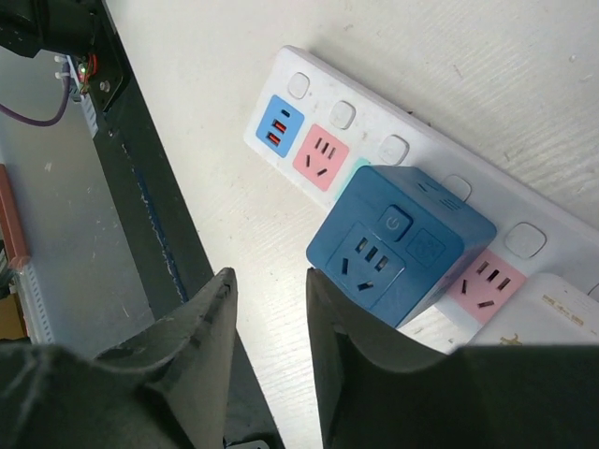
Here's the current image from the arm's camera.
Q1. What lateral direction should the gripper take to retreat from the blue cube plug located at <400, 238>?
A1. Left

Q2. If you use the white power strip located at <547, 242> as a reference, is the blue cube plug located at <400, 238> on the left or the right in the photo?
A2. Left

